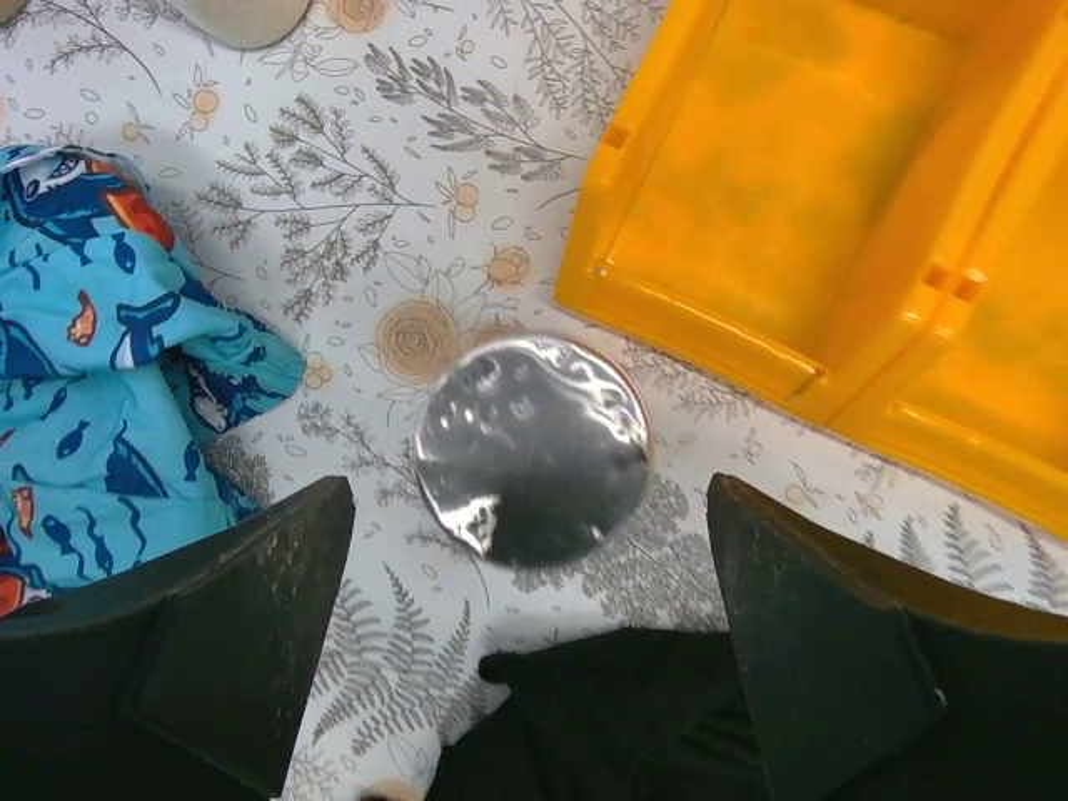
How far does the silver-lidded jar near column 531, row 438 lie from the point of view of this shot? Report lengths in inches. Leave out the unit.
6.0
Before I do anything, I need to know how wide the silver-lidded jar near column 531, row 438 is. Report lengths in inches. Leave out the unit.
2.1
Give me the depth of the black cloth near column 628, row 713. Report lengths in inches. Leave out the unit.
10.4
